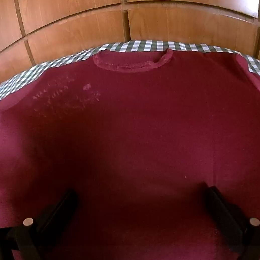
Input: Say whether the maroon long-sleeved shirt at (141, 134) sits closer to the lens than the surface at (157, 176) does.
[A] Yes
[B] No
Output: [B]
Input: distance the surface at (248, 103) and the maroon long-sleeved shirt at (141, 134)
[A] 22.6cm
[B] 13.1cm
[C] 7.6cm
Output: [B]
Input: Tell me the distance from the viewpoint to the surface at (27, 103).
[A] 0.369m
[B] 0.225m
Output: [B]
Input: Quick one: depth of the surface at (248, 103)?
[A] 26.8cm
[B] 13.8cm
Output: [B]
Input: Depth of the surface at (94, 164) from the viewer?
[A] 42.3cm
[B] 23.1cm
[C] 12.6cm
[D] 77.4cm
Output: [C]
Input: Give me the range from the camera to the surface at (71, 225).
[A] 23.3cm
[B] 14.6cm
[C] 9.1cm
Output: [C]
